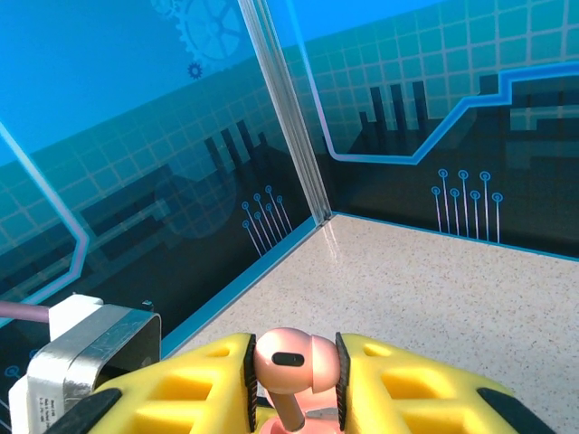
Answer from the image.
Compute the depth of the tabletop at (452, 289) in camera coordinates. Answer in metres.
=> 0.575 metres from the camera.
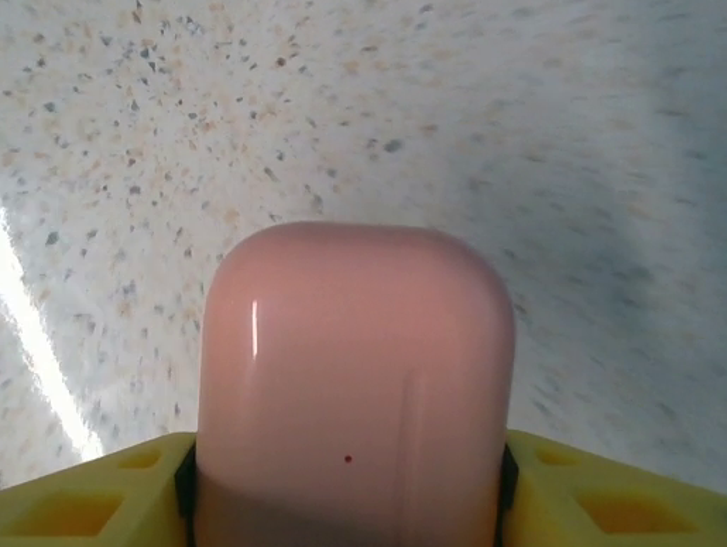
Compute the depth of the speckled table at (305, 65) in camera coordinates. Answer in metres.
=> 0.160 metres from the camera.
